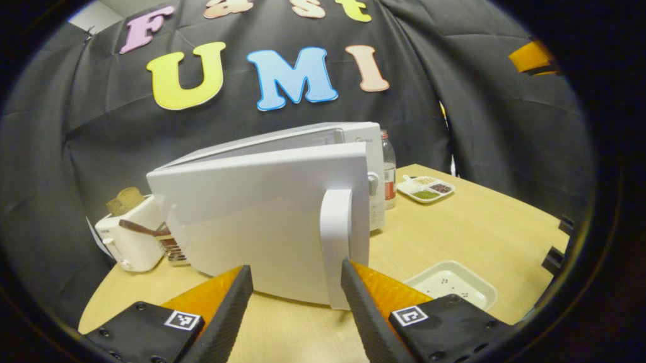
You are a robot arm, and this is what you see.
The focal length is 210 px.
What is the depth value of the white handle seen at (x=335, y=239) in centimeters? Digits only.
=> 14.4
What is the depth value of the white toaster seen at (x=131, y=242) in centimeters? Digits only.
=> 29.5
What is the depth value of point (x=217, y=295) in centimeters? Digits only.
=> 8.9
